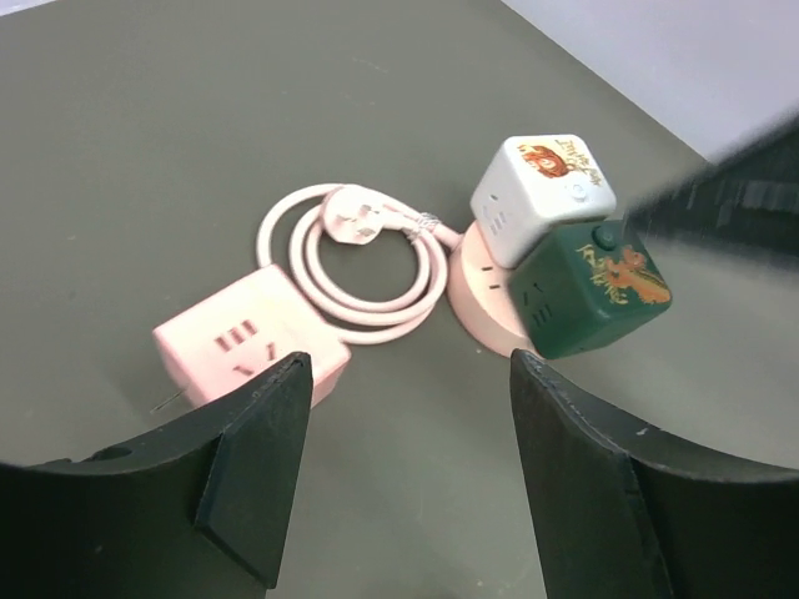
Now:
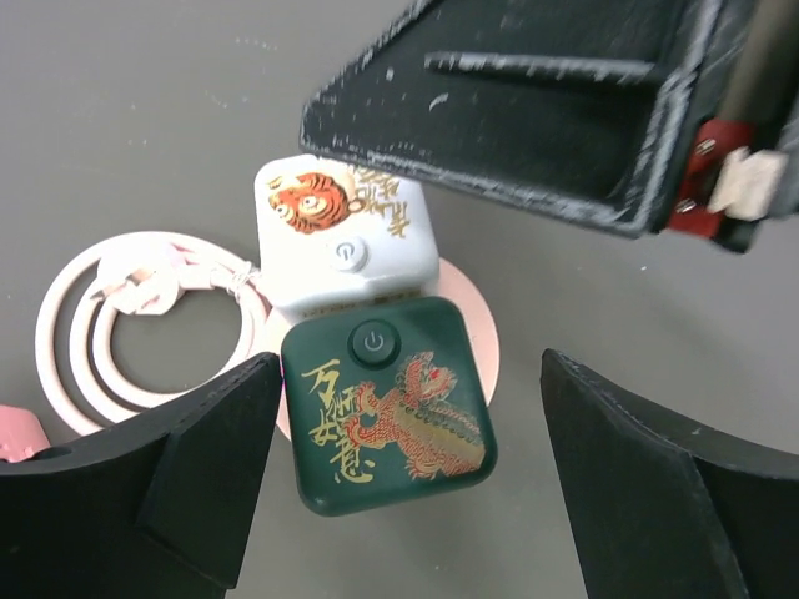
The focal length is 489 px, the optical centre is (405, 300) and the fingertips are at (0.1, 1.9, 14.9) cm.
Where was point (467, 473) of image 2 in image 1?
[665, 302]
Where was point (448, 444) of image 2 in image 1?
[653, 288]
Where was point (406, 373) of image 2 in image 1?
[624, 254]
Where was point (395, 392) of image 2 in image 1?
[622, 262]
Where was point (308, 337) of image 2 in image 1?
[570, 232]
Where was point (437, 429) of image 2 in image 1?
[646, 281]
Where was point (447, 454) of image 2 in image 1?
[654, 293]
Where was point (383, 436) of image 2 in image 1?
[625, 282]
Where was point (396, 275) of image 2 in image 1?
[600, 206]
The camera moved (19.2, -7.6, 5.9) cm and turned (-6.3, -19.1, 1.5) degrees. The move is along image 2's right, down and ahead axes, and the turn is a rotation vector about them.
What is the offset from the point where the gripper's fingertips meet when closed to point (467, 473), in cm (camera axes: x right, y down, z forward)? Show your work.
Same point in image 1: (665, 302)
Lens distortion: small
Without the rotation = (665, 302) rotated by (6.3, 19.1, -1.5) degrees = (934, 228)
Shift in x = 934 - 467 = 467 px
Pixels from centre = 934 - 405 = 529 px
Depth = (focal length × move right - pixels from centre × move ahead) / shift = (489 × 19.2 - 529 × 5.9) / 467 = (9388.8 - 3121.1) / 467 = 6267.7 / 467 = 13.4 cm
Right of the camera = (x - centre x) × depth / focal length = (467 - 405) × 13.4 / 489 = 1.7 cm
Down from the camera = (y - centre y) × depth / focal length = (473 - 300) × 13.4 / 489 = 4.7 cm
Offset = (right, down, depth) - fingertips = (1.7, 4.7, 13.4) - (0.1, 1.9, 14.9) = (1.6, 2.8, -1.5) cm
Would closing now pinch that exact spot? maybe
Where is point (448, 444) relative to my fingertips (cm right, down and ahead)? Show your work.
Same point in image 1: (653, 288)
Lens distortion: small
Without the rotation = (653, 288) rotated by (6.3, 19.1, -1.5) degrees = (915, 211)
Shift in x = 915 - 448 = 467 px
Pixels from centre = 915 - 405 = 510 px
Depth = (focal length × move right - pixels from centre × move ahead) / shift = (489 × 19.2 - 510 × 5.9) / 467 = (9388.8 - 3009) / 467 = 6379.8 / 467 = 13.7 cm
Right of the camera = (x - centre x) × depth / focal length = (448 - 405) × 13.7 / 489 = 1.2 cm
Down from the camera = (y - centre y) × depth / focal length = (444 - 300) × 13.7 / 489 = 4.0 cm
Offset = (right, down, depth) - fingertips = (1.2, 4.0, 13.7) - (0.1, 1.9, 14.9) = (1.1, 2.1, -1.2) cm
Would closing now pinch that exact spot? yes
